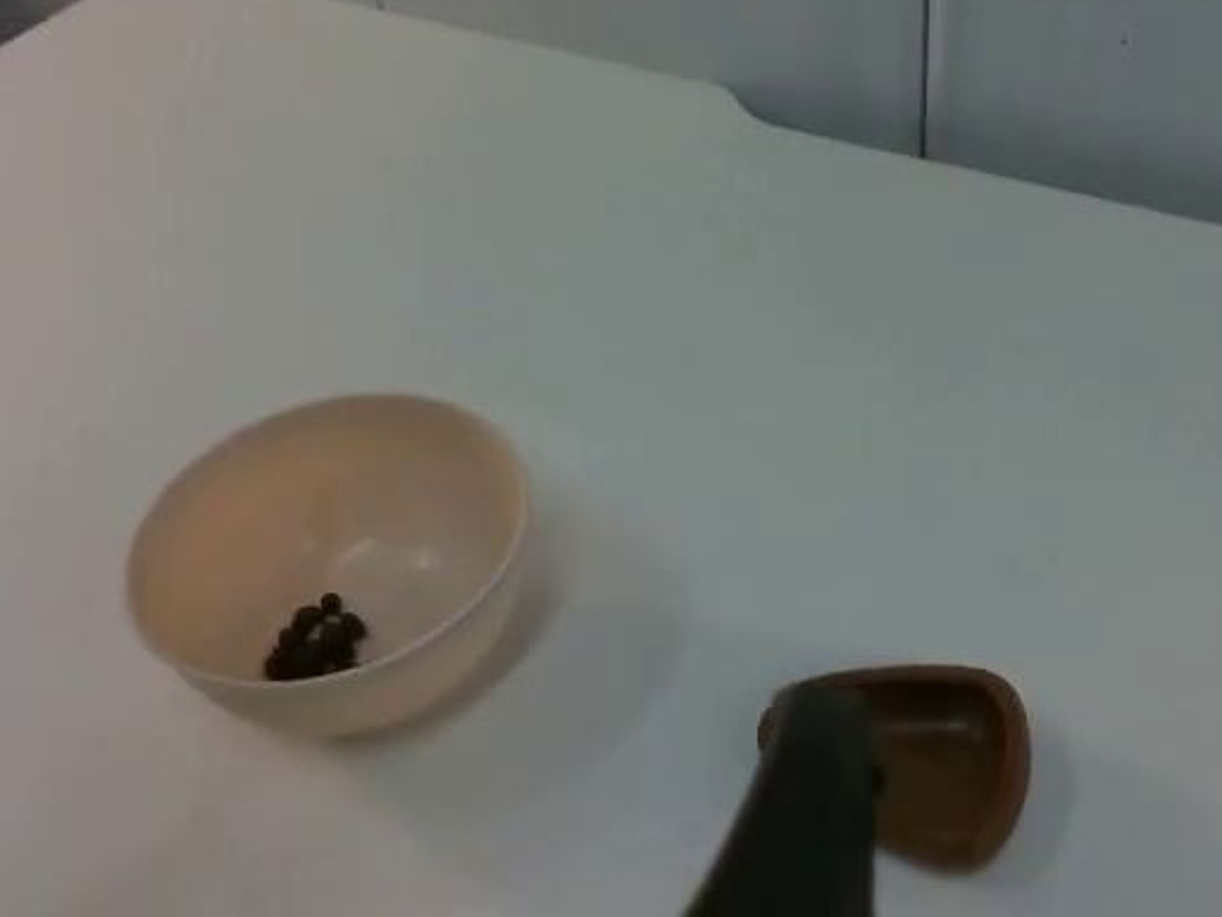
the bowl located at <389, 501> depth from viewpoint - 60.5cm
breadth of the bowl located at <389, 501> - 14.3cm
